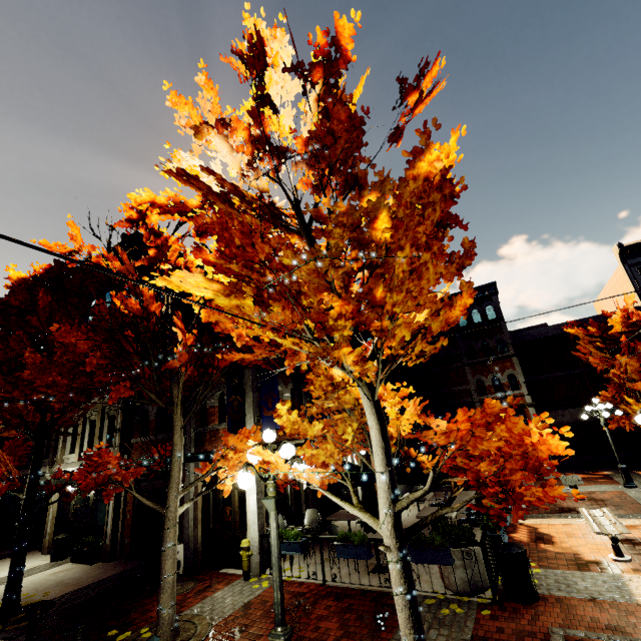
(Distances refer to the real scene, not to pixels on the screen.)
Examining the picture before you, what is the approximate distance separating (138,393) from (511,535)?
14.9m

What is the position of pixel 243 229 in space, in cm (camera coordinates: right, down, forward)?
(-88, -104, 367)

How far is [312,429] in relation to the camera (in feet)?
17.5

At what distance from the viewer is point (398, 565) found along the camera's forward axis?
4266 millimetres

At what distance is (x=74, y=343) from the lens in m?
7.11

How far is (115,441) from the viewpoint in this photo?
13617 mm

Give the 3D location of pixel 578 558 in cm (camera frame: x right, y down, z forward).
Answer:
(631, 582, 785)

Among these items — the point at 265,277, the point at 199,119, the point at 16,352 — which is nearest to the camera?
the point at 265,277

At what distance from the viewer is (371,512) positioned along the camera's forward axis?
874 centimetres

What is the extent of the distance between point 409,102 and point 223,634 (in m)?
10.1

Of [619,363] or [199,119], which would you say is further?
[619,363]

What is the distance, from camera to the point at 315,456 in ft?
16.4

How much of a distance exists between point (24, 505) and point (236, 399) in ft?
21.4

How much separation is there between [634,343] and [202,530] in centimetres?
1989

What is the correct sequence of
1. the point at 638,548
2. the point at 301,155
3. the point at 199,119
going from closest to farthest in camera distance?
1. the point at 301,155
2. the point at 199,119
3. the point at 638,548

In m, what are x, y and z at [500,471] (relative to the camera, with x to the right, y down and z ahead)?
(1.99, 1.66, 3.54)

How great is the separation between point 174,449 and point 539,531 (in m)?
11.1

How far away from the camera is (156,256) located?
8.57 m

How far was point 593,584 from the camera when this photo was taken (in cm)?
657

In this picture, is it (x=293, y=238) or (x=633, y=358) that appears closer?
(x=293, y=238)

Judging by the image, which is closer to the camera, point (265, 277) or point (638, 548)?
point (265, 277)

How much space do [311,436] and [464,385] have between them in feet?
67.2

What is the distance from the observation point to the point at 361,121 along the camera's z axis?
469cm
